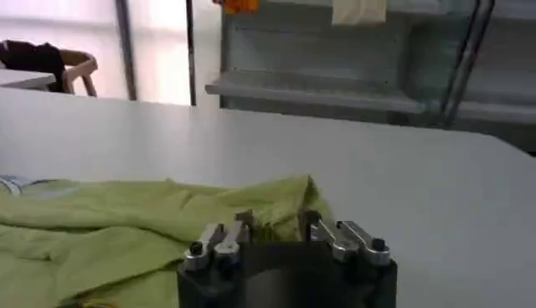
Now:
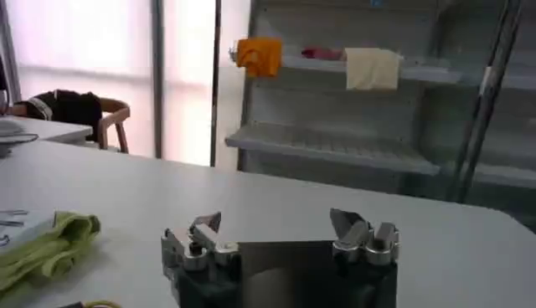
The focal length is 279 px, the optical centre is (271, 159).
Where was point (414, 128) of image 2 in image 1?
[399, 69]
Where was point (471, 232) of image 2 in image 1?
[463, 154]
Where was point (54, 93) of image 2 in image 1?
[4, 44]
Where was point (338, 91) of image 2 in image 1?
[322, 31]
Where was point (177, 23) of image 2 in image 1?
out of view
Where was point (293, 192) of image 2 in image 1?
[282, 126]
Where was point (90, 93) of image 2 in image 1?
[47, 44]
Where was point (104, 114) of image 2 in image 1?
[67, 66]
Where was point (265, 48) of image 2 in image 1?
out of view
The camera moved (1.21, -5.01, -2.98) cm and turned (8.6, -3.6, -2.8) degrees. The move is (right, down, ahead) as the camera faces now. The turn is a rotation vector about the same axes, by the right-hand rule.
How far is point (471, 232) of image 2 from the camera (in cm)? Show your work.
In image 1: (463, 154)
Lens distortion: small
Without the rotation = (463, 154) rotated by (-8.6, 3.6, 2.8) degrees = (491, 207)
Shift in y = 207 - 232 = -25 px
Pixels from centre = 207 - 159 = 48 px
Depth = (focal length · move down - pixels from centre · move ahead) / shift = (279 · (-5.01) - 48 · (-2.98)) / (-25) = (-1397.79 - (-143.04)) / (-25) = -1254.75 / (-25) = 50.2 cm
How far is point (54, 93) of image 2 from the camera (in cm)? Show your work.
In image 1: (4, 44)
Lens distortion: small
Without the rotation = (4, 44) rotated by (-8.6, 3.6, 2.8) degrees = (52, 84)
Shift in y = 84 - 93 = -9 px, too small to triangulate
Depth by eye ≈ 170.8 cm
